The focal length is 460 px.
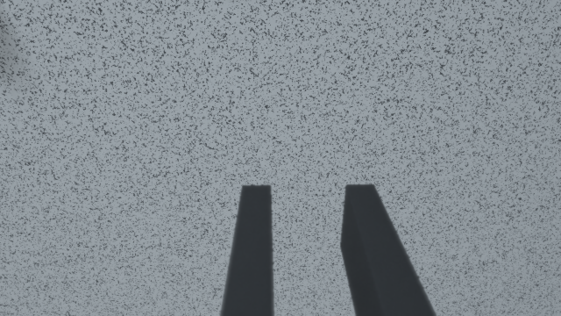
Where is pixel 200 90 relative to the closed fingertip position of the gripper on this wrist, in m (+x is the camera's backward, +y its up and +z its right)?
(-0.205, 0.061, -0.062)

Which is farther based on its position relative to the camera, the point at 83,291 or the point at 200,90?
the point at 83,291

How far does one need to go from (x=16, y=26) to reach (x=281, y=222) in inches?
9.15

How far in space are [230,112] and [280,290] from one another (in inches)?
6.98

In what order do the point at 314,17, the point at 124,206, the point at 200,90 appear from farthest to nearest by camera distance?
the point at 124,206
the point at 200,90
the point at 314,17

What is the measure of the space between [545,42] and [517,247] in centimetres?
18.1

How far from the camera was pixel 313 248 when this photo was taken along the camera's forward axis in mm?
391

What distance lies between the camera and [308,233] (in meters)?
0.383

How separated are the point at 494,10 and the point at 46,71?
0.981 feet

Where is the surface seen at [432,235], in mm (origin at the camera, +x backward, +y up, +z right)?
(-390, -66, 129)

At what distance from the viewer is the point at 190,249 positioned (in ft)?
1.262

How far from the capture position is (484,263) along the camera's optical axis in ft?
1.339

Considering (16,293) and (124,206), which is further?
(16,293)

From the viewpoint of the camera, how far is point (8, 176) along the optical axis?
34.3 centimetres

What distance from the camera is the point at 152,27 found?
29.6 cm

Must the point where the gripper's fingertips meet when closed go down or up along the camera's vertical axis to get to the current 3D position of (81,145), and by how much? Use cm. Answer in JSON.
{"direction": "up", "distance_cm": 2.4}

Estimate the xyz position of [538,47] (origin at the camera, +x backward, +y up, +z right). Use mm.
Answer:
(-315, 75, 177)

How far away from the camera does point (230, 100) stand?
1.058ft

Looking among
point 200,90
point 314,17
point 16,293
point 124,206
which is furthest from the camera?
point 16,293

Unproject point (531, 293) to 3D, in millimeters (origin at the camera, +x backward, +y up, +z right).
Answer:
(-429, -126, 234)

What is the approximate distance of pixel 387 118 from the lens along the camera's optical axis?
13.19 inches

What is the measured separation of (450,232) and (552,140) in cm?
10.6

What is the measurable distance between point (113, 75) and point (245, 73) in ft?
0.292

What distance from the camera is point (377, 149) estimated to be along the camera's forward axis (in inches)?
13.67

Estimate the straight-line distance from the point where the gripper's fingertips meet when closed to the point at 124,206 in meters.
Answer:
0.280
